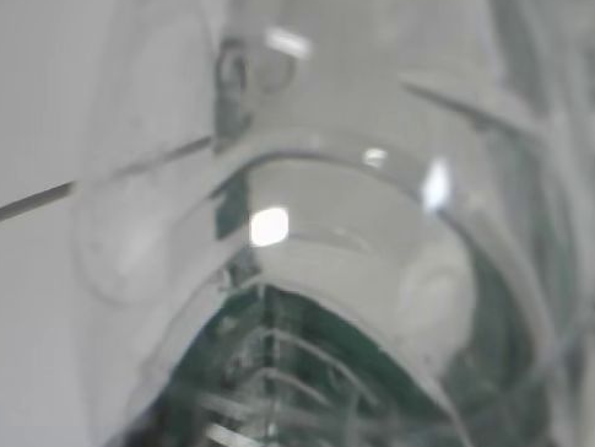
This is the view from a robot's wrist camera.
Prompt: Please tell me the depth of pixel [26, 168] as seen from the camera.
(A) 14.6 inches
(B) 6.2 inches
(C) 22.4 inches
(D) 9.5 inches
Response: (A)

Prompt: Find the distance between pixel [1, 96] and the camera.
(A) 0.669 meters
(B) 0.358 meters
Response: (B)

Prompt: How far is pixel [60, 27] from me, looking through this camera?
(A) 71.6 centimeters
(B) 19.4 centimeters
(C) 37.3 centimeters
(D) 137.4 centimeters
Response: (C)

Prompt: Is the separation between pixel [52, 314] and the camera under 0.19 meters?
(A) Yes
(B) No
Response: (B)

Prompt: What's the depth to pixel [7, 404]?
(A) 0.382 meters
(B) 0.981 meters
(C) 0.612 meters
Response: (A)

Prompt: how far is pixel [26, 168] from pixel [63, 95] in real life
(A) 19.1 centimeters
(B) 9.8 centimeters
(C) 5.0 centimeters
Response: (C)

